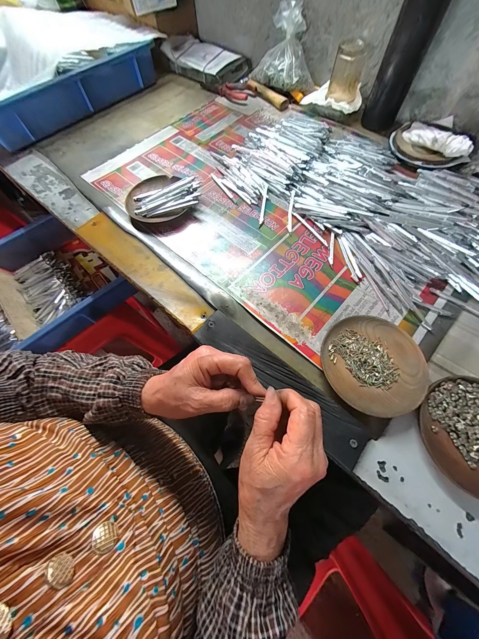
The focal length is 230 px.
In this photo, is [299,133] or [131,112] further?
[131,112]

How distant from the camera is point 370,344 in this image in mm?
281

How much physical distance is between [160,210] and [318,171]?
0.919ft

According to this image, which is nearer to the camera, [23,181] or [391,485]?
[391,485]

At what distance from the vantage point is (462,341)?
0.291 m

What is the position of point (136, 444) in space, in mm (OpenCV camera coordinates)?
(-133, 162, 295)

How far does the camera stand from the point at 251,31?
530 millimetres

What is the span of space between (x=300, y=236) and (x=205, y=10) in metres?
0.646

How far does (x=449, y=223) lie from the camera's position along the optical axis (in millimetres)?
318

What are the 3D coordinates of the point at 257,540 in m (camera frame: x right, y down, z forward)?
(0.015, 0.187, 0.194)

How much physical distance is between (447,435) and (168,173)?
1.904 ft

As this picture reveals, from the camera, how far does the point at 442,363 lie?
281 mm

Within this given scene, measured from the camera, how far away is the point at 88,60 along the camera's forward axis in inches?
19.04

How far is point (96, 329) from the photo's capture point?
50.8 cm

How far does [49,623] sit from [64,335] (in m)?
0.433

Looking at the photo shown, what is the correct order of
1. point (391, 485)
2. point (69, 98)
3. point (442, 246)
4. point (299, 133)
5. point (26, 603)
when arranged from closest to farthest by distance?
point (26, 603)
point (391, 485)
point (442, 246)
point (299, 133)
point (69, 98)

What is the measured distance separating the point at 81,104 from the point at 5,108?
0.505 feet

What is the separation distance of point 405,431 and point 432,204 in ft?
1.045

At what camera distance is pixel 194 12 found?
54.7cm

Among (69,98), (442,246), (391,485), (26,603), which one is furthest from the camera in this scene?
(69,98)

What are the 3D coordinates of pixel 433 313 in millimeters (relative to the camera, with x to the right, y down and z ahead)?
(257, -8, 305)

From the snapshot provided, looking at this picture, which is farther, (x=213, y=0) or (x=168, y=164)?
(x=213, y=0)

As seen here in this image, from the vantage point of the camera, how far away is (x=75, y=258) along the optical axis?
1.886 feet
